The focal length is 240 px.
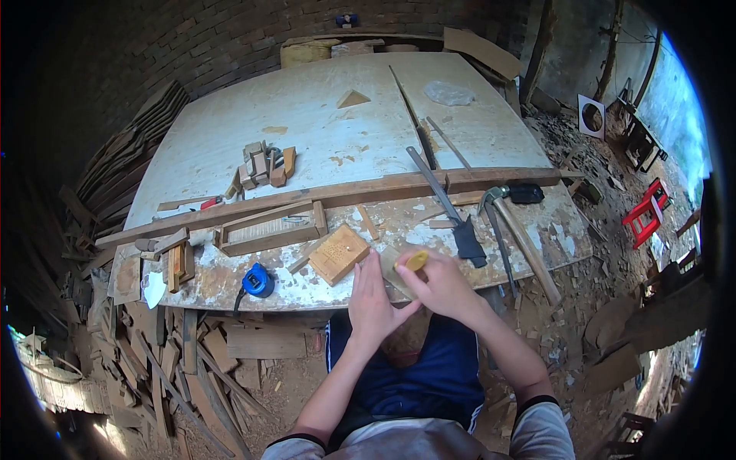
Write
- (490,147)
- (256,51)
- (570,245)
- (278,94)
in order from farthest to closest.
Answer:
(256,51)
(278,94)
(490,147)
(570,245)

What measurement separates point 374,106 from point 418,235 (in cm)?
51.2

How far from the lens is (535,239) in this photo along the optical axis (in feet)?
1.506

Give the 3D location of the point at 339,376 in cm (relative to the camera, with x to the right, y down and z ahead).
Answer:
(-4.2, 26.7, 37.5)

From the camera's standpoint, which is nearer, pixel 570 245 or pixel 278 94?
pixel 570 245

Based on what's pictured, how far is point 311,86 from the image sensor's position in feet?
2.844

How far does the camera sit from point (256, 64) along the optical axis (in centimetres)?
150.8

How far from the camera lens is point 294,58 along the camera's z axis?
125.6 centimetres

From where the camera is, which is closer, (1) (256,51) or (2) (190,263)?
(2) (190,263)

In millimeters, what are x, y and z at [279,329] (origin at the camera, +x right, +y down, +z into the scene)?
(-421, 494, 1065)

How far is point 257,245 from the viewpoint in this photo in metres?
0.481

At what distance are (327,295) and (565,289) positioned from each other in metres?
1.530

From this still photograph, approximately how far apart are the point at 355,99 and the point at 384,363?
2.840 ft

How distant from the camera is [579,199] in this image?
1.357 metres

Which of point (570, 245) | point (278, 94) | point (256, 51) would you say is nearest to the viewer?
point (570, 245)

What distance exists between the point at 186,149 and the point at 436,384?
125.7 cm

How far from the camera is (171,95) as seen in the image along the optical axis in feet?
4.142

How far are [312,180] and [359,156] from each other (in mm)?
145

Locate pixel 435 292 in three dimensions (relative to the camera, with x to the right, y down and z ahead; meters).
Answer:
(0.104, 0.088, 0.319)

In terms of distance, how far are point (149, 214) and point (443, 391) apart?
1.114 metres

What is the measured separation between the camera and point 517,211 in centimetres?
50.1

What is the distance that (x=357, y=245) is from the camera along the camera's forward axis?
0.454m

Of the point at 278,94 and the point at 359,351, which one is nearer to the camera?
the point at 359,351
